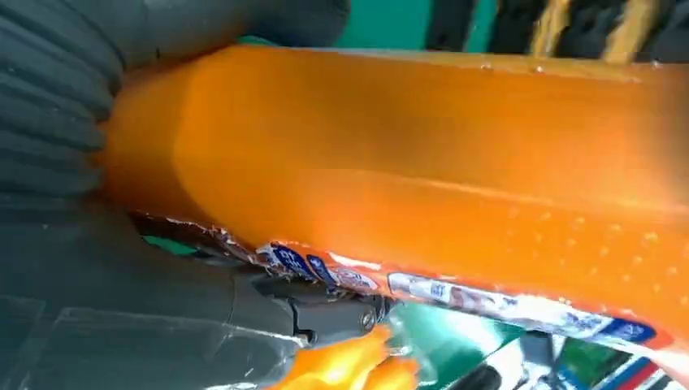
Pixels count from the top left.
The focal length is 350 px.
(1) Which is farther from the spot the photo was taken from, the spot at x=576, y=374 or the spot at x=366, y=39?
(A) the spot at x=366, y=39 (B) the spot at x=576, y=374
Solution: B
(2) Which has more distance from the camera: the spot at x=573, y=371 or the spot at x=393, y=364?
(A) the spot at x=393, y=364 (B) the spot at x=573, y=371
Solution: B
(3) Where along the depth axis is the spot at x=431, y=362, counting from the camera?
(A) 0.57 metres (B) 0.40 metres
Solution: A
